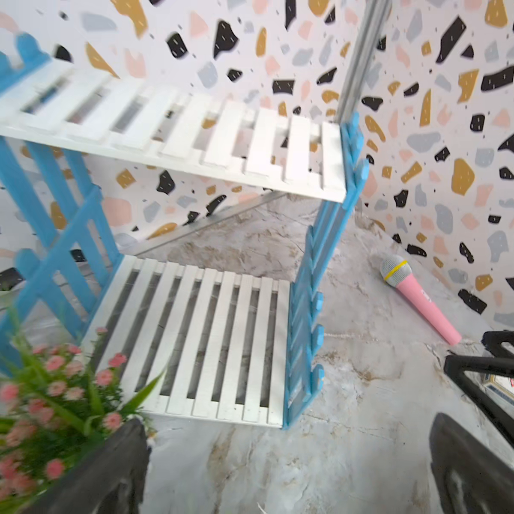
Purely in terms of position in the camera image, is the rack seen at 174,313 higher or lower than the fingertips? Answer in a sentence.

In the camera image, the rack seen at 174,313 appears higher than the fingertips.

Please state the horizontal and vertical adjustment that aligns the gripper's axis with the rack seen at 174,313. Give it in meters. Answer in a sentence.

Move 0.167 meters to the left and 0.161 meters down.

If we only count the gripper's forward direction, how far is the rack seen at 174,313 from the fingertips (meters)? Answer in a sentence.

That'd be 0.288 meters.

